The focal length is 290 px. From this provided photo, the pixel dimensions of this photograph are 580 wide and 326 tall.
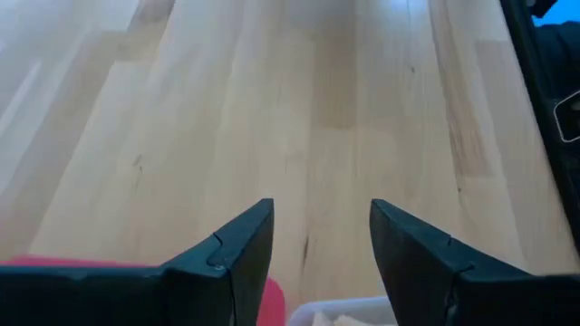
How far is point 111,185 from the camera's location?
276mm

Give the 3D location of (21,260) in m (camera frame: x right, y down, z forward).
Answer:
(-0.230, 0.080, 0.247)

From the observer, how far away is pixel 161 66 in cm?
33.6

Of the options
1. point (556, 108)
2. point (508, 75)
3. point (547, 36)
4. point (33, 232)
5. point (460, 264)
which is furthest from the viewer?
point (547, 36)

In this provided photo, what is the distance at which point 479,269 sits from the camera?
0.060 meters

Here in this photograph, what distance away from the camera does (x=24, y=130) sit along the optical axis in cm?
30.1

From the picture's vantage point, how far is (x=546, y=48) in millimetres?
345

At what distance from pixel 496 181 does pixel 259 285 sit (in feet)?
0.900

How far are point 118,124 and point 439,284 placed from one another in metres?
0.329

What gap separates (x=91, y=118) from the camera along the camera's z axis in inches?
12.07

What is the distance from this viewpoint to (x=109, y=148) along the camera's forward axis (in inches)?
11.49

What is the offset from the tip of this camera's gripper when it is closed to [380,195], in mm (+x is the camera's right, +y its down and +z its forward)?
(71, 8, 161)

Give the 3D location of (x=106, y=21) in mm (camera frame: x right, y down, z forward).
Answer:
(-235, -183, 367)

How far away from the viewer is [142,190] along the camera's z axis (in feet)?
0.897

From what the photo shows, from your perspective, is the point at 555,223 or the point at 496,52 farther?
the point at 496,52

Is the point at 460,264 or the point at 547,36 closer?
the point at 460,264

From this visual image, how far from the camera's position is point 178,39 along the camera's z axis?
353 mm

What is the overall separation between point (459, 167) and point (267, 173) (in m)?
0.184

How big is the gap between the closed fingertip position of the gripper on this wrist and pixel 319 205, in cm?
15.9

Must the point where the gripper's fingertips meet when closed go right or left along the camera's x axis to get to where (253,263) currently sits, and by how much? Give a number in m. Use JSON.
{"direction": "left", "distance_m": 0.021}

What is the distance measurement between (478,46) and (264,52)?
25.5 centimetres

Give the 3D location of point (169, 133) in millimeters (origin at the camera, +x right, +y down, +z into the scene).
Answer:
(-126, -33, 298)

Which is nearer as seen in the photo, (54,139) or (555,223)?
(555,223)

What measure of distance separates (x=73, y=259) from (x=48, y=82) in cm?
21.0

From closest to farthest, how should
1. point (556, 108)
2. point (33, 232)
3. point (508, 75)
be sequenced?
point (33, 232) → point (556, 108) → point (508, 75)

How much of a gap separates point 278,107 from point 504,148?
0.760ft

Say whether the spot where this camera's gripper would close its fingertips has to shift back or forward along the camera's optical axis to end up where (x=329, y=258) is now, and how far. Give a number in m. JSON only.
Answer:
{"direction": "forward", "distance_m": 0.139}
